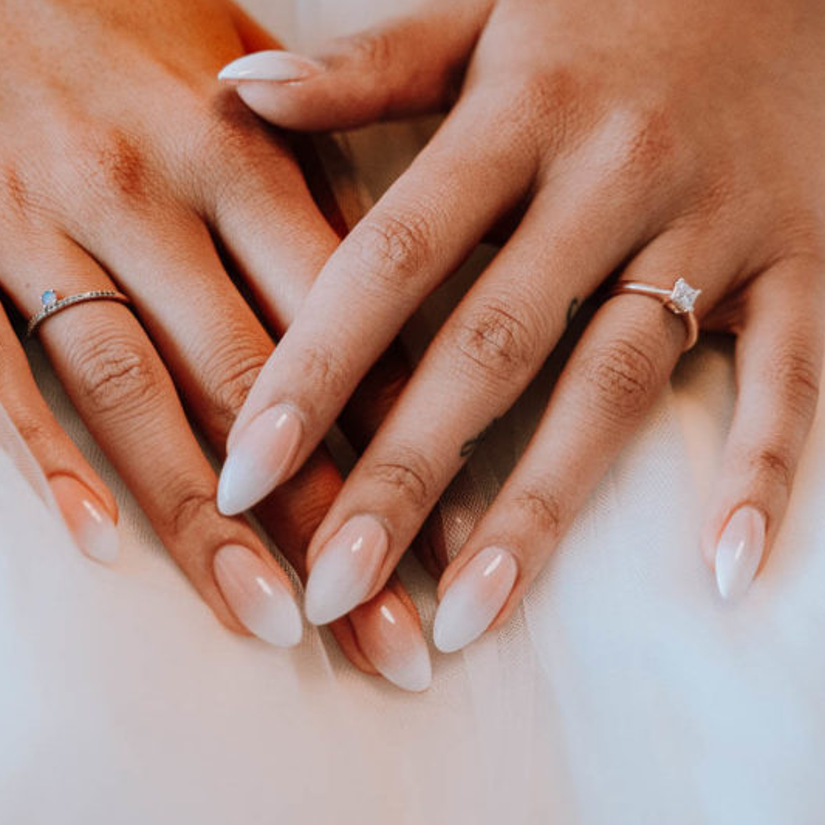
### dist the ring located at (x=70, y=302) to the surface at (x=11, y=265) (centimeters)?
1.4 cm

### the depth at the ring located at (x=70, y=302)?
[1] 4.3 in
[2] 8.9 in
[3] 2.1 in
2

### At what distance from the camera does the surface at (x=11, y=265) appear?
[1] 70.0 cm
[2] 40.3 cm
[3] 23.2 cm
3

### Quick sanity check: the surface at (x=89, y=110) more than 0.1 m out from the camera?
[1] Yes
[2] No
1

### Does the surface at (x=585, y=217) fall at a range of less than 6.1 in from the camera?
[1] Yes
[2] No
2

